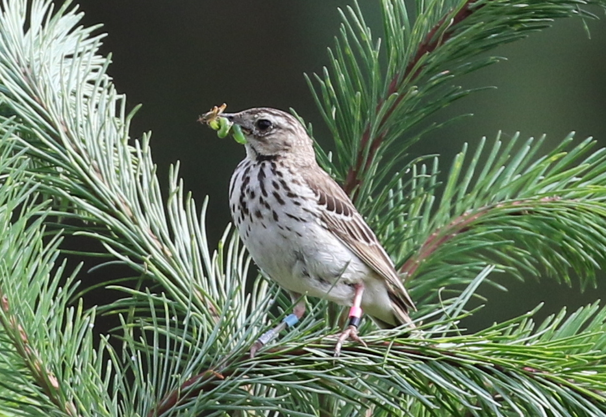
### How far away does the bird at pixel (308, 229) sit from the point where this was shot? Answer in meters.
0.668 meters

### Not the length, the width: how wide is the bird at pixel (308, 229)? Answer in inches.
2.1 inches

